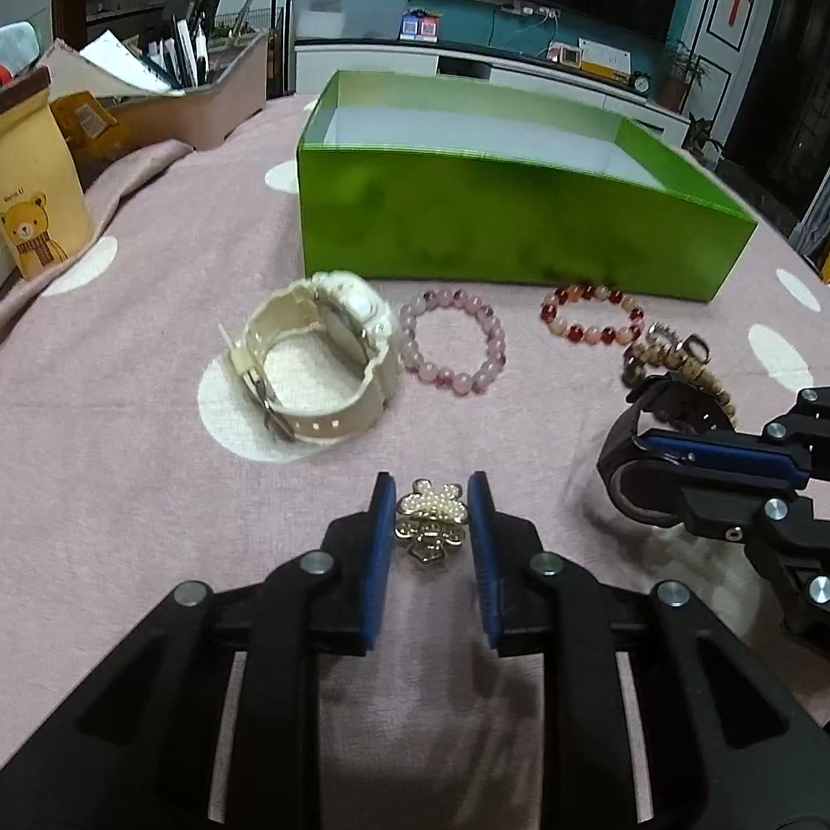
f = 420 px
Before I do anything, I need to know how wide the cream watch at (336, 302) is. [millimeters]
58 mm.
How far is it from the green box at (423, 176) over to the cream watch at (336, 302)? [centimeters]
7.2 cm.
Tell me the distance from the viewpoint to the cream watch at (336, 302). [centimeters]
14.6 cm.
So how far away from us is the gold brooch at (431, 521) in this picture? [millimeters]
117 mm.
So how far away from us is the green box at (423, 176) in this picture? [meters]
0.169 m.
